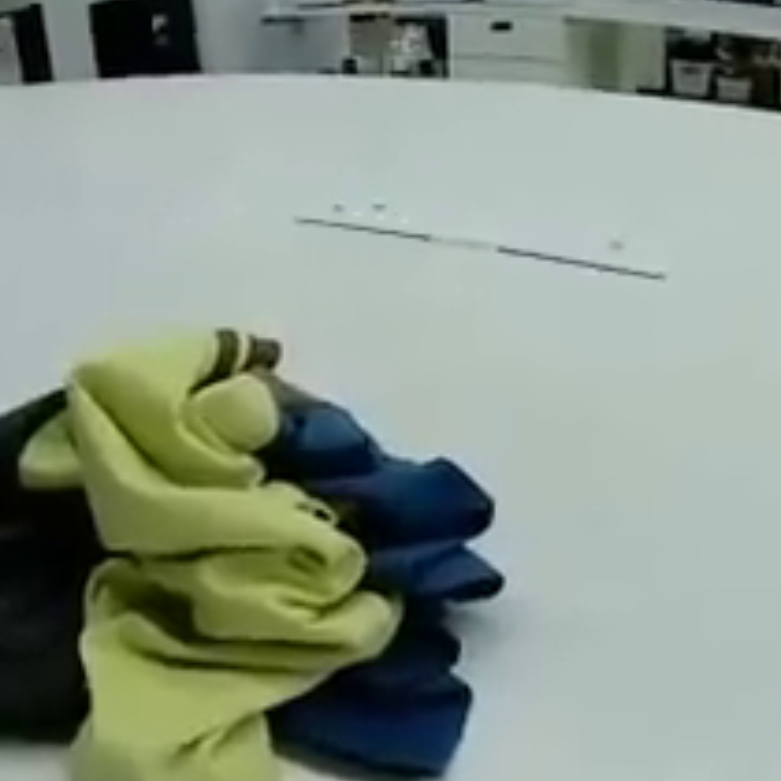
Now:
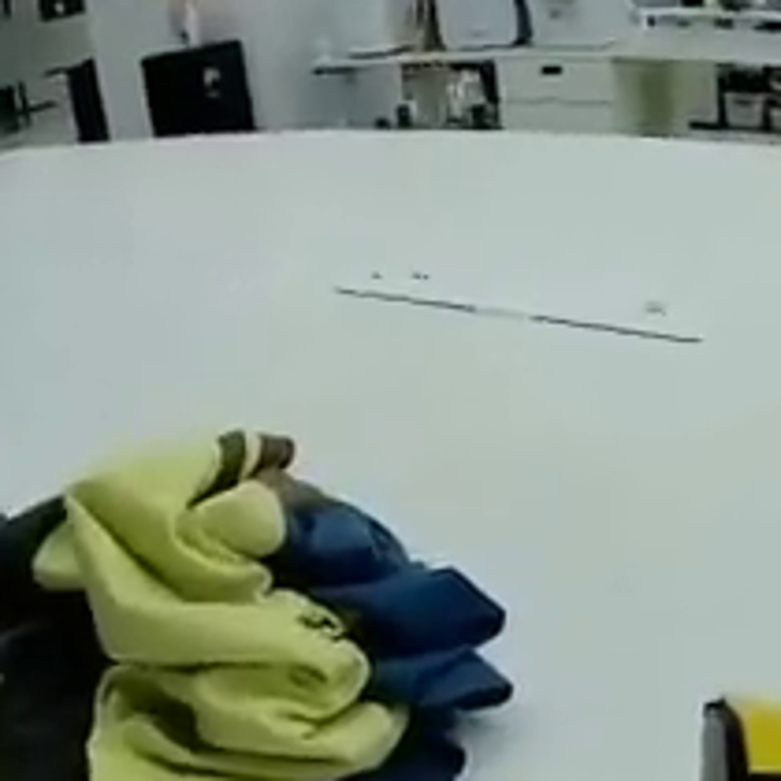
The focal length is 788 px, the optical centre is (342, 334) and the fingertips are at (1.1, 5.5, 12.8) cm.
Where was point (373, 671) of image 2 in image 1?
[370, 560]
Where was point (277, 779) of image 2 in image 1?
[277, 668]
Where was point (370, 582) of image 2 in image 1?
[363, 475]
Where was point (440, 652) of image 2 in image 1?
[435, 542]
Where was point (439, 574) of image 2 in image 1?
[431, 465]
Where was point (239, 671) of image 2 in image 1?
[242, 555]
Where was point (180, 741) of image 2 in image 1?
[175, 635]
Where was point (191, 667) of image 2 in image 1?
[191, 554]
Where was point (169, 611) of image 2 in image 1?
[172, 496]
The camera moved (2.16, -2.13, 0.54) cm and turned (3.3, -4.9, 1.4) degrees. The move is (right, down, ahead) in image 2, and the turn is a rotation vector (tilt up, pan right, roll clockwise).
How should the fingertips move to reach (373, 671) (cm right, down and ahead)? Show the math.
Same point in image 1: (370, 560)
Lens distortion: noticeable, but triangulation still works here
With the camera's turn undone = (370, 560) rotated by (-3.3, 4.9, -1.4) degrees = (445, 610)
Disparity in x = 445 - 373 = 72 px
Pixels from centre = 445 - 342 = 103 px
Depth = (focal length · move right - pixels from centre · move ahead) / disparity = (788 · 2.16 - 103 · 0.54) / 72 = (1702.08 - 55.62) / 72 = 1646.46 / 72 = 22.9 cm
Right of the camera ≈ 1.0 cm
Down from the camera ≈ 10.4 cm
Offset = (right, down, depth) - fingertips = (1.0, 10.4, 22.9) - (1.1, 5.5, 12.8) = (-0.1, 4.9, 10.1) cm
Would closing now pinch that exact spot? no
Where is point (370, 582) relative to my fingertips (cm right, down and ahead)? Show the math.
Same point in image 1: (363, 475)
Lens distortion: small
With the camera's turn undone = (363, 475) rotated by (-3.3, 4.9, -1.4) degrees = (436, 522)
Disparity in x = 436 - 370 = 66 px
Pixels from centre = 436 - 342 = 94 px
Depth = (focal length · move right - pixels from centre · move ahead) / disparity = (788 · 2.16 - 94 · 0.54) / 66 = (1702.08 - 50.76) / 66 = 1651.32 / 66 = 25.0 cm
Right of the camera ≈ 0.9 cm
Down from the camera ≈ 8.1 cm
Offset = (right, down, depth) - fingertips = (0.9, 8.1, 25.0) - (1.1, 5.5, 12.8) = (-0.2, 2.6, 12.2) cm
Would closing now pinch that exact spot? no
